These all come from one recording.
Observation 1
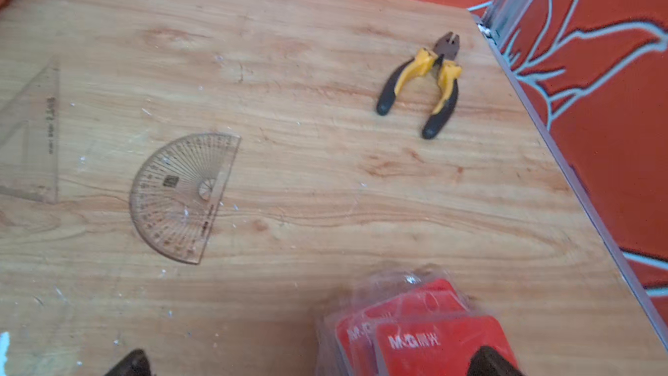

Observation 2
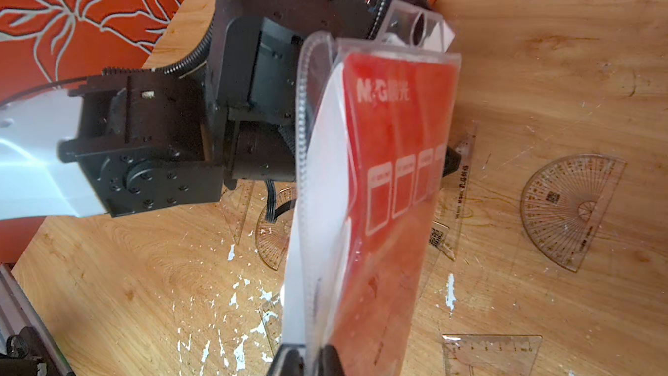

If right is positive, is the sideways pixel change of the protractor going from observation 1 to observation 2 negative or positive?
positive
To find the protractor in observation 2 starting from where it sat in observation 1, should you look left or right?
right
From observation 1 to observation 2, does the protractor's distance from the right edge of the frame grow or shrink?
shrink
